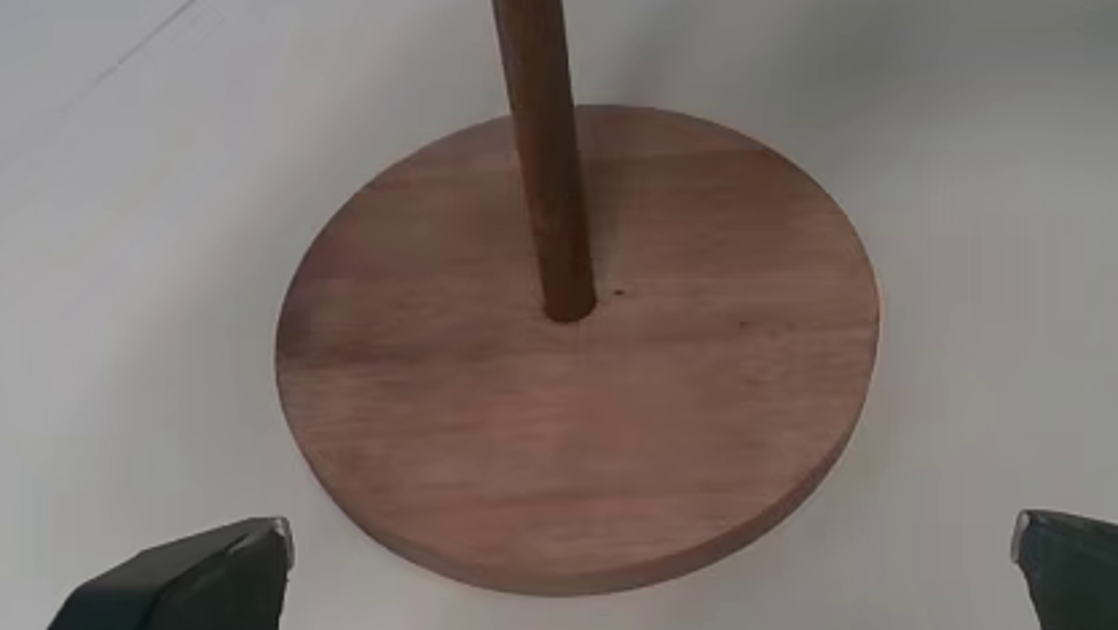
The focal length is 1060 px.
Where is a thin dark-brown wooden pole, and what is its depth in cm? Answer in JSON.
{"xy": [553, 221], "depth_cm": 20.9}
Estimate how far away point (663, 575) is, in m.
0.21
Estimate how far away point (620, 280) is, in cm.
24.3
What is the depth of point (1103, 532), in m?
0.09
